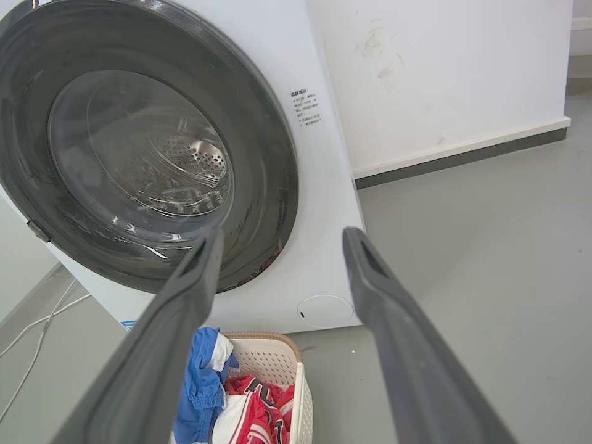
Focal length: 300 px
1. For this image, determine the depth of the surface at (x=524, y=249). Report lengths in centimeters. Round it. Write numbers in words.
seventy-two centimetres
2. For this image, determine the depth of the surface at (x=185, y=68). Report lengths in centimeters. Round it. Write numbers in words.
thirty-four centimetres
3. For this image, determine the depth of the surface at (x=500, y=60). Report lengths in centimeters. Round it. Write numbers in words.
eighty-seven centimetres
